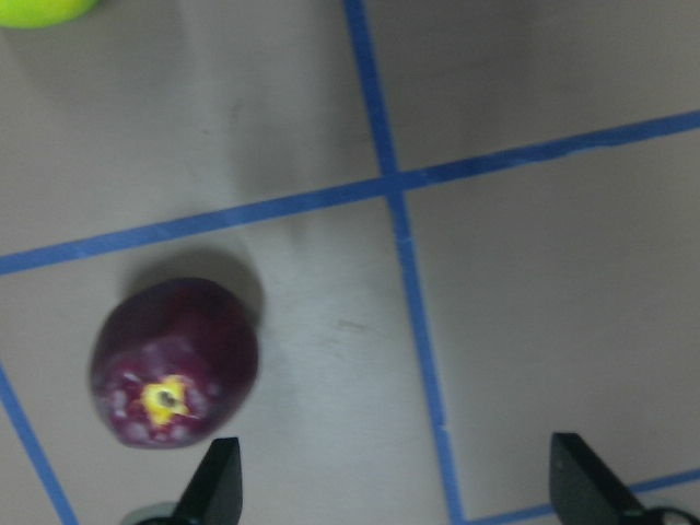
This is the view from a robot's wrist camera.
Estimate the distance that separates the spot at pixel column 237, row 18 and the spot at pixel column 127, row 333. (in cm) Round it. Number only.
15
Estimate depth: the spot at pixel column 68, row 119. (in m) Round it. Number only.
0.24
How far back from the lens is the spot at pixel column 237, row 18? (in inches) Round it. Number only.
9
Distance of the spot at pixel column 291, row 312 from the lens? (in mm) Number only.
281
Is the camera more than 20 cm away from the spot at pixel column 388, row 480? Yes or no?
yes
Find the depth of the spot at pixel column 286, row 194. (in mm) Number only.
262
